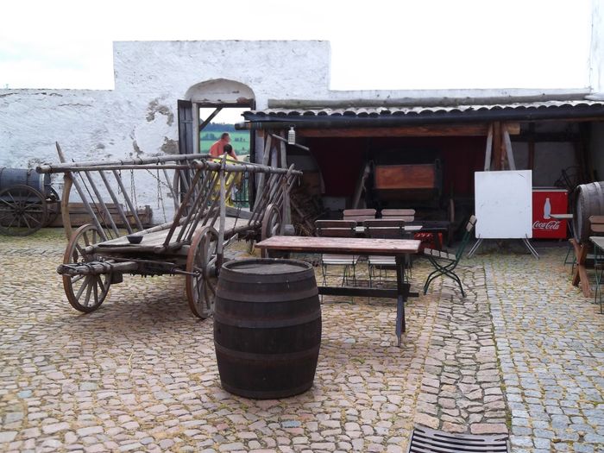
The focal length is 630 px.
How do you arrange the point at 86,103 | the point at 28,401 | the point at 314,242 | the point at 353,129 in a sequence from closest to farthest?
the point at 28,401 < the point at 314,242 < the point at 353,129 < the point at 86,103

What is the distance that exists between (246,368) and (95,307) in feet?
10.3

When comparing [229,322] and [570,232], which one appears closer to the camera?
[229,322]

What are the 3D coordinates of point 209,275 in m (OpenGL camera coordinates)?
(-0.94, -0.50, -6.42)

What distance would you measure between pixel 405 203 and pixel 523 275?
3.78 metres

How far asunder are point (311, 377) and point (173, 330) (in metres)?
2.10

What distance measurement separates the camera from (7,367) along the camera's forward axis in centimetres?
495

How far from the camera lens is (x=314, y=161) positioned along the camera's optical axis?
1399cm

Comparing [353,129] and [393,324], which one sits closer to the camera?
[393,324]

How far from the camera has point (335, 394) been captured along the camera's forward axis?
441 cm

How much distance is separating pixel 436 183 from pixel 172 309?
6307 millimetres

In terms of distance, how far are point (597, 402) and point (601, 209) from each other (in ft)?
14.0

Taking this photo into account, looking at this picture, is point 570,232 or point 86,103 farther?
point 86,103

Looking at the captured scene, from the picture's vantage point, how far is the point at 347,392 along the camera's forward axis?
446 centimetres

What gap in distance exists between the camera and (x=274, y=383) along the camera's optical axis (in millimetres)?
4254

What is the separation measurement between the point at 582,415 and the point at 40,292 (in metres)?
6.33

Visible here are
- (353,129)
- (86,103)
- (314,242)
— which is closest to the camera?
(314,242)

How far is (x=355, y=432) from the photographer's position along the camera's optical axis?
3.80 meters

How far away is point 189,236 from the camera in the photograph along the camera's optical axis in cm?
660

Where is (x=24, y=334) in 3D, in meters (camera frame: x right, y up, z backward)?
(-2.59, -1.01, -5.89)

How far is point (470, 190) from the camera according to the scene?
13.5m

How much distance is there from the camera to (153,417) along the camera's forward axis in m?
4.00

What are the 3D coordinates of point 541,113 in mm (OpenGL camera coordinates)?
(3954, 1867, -10430)
